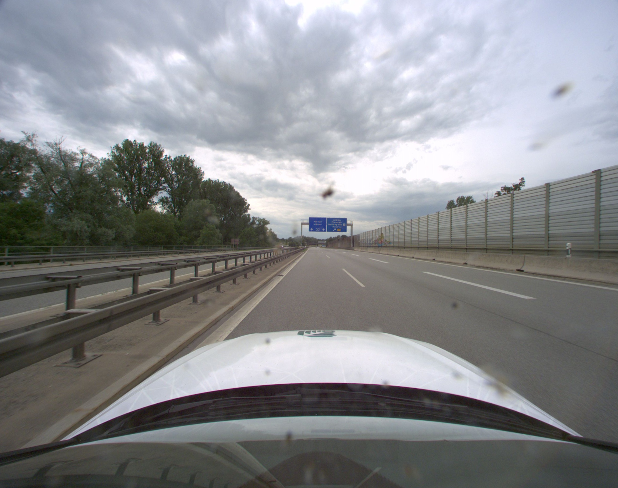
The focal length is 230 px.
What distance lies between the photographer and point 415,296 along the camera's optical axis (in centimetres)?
672

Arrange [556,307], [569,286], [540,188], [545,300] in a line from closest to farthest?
[556,307], [545,300], [569,286], [540,188]

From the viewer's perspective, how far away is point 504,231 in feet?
46.0

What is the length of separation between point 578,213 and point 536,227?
194 cm

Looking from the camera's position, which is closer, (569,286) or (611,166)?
(569,286)

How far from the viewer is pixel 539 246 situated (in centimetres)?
1185

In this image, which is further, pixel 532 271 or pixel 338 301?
pixel 532 271

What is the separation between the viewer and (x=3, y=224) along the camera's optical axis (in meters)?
23.1

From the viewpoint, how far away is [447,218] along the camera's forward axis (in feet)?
66.0

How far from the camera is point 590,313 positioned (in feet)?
16.0

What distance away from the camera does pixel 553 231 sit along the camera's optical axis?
11.2m

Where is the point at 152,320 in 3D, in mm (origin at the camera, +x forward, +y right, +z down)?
(4260, -2955, 1410)

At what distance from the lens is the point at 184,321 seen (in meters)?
4.33

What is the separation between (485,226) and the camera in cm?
1565

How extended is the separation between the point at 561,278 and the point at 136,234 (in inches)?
2536

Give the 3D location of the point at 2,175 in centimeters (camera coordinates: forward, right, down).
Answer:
(3849, -5180, -1110)

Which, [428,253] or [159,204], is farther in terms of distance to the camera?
[159,204]

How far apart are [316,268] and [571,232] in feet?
40.9

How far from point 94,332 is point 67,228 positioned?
46.3 m

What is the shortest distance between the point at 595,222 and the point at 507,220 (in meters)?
4.40

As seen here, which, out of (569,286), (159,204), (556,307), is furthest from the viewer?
(159,204)

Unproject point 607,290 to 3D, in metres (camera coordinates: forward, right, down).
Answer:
(7.16, 9.10, 1.45)

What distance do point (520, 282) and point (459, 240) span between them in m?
10.4
